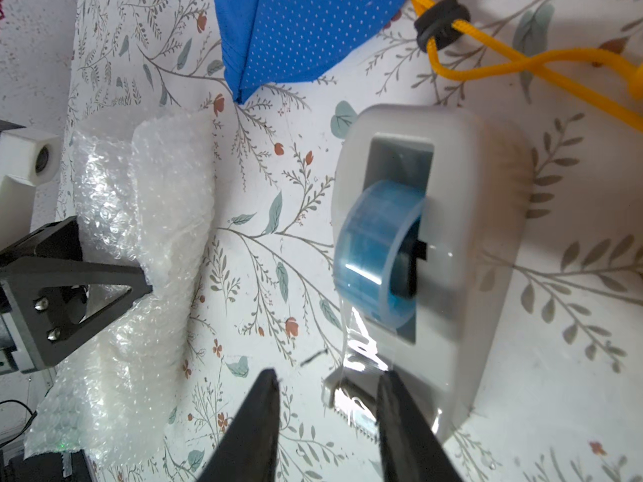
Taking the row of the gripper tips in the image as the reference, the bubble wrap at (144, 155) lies above it.
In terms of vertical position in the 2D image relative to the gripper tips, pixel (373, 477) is further down.
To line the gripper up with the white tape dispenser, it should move 0.03 meters to the right and 0.05 meters up.
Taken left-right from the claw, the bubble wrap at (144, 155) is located 0.10 meters to the left.
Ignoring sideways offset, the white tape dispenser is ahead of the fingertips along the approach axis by 0.03 meters.
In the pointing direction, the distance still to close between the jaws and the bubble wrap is 0.11 meters.
